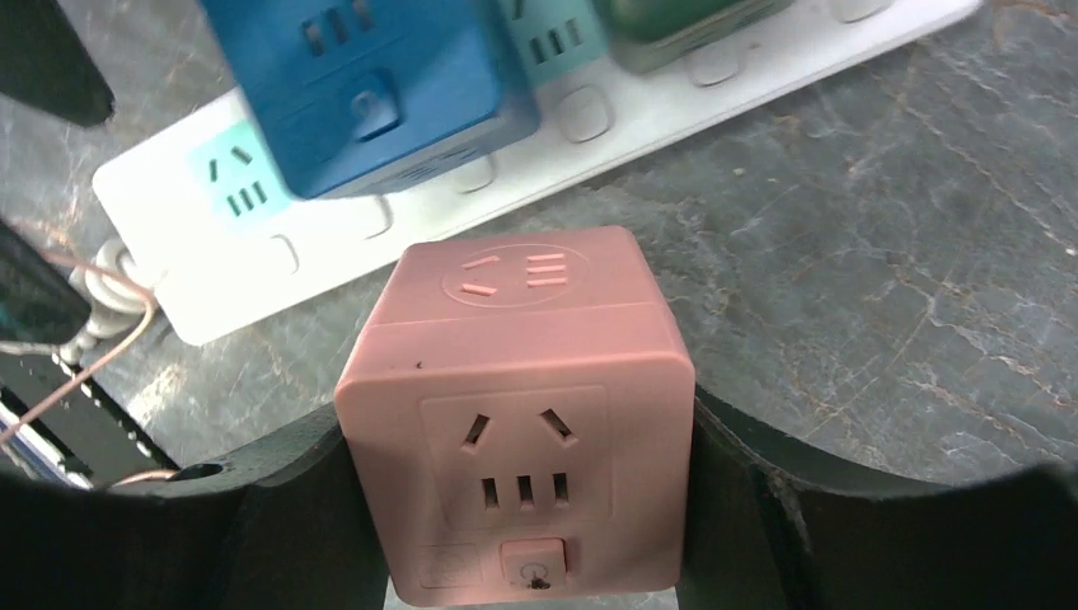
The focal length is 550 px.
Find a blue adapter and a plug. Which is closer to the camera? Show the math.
Blue adapter: pixel (383, 81), depth ≈ 12.3 cm
Plug: pixel (514, 400), depth ≈ 8.9 cm
Compare the depths: 8.9 < 12.3
Answer: plug
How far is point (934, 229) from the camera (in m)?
0.19
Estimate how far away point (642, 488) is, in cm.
9.8
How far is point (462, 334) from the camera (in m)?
0.10
